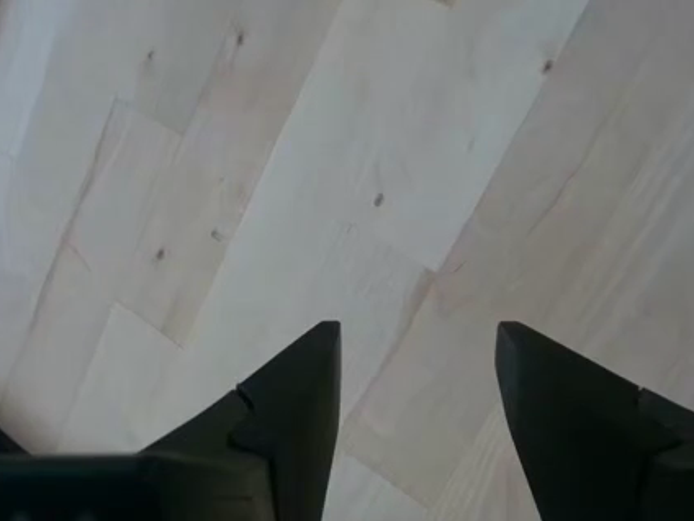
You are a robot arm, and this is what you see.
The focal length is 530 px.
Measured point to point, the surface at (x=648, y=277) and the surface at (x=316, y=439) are 6in apart.
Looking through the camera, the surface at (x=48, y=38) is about 11in away.
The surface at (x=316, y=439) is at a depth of 3in.
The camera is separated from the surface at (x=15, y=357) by 12in.
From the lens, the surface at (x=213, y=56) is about 10in away.
